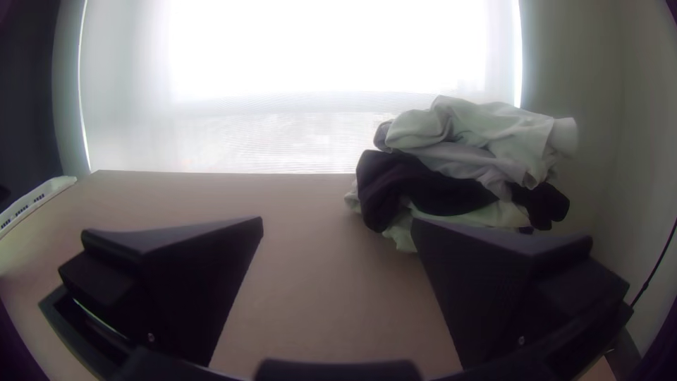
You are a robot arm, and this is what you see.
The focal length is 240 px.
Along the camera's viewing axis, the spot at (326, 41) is 613 mm out.
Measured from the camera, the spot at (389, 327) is 188 mm away.
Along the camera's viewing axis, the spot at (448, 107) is 278 mm out.
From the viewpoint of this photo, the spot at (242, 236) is 86 mm away.
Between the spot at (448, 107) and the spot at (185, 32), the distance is 797 mm.
